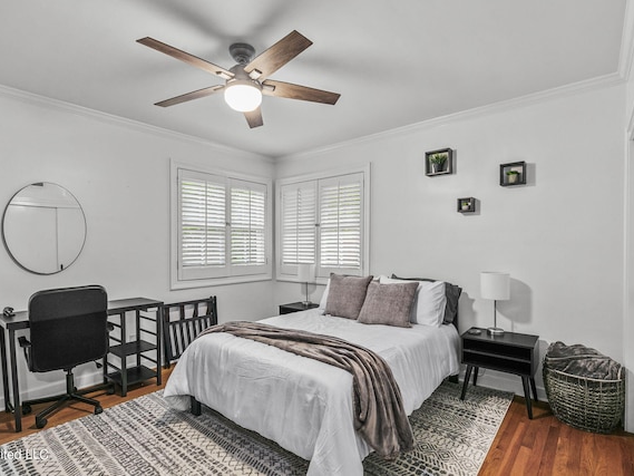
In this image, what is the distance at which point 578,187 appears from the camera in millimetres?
3059

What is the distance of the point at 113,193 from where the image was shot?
3687mm

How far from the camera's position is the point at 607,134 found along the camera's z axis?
2.95 metres

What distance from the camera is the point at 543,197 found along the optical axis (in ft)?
10.6

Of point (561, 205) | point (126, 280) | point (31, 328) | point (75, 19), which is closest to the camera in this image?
point (75, 19)

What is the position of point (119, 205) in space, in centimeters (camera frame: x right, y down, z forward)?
(-203, -33, 374)

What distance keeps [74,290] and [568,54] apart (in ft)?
12.9

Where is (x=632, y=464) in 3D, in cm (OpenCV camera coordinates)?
(192, 138, 230)

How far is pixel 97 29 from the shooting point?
2.16m

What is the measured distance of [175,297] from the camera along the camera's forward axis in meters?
4.22

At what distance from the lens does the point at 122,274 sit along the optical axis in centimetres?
375

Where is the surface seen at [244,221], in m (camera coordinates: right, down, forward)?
(-0.99, -0.23, 4.99)

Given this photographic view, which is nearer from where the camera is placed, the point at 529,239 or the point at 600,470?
the point at 600,470

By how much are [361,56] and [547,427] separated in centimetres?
299

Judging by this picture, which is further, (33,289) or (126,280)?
(126,280)

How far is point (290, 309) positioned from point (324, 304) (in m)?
0.82

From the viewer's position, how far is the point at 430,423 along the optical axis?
2789mm

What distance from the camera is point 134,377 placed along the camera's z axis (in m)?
3.50

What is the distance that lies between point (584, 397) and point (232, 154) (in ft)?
14.2

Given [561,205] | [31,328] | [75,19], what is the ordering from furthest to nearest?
[561,205] > [31,328] > [75,19]

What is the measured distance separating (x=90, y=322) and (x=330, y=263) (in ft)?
8.96

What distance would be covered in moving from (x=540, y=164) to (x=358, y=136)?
6.35 ft

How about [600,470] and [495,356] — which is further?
[495,356]
